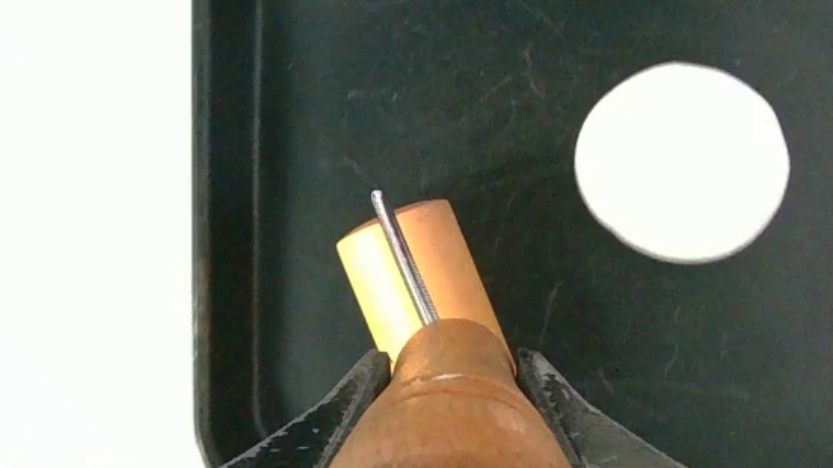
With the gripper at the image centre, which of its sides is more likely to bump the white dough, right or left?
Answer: right
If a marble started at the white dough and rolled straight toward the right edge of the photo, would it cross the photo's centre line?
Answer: no
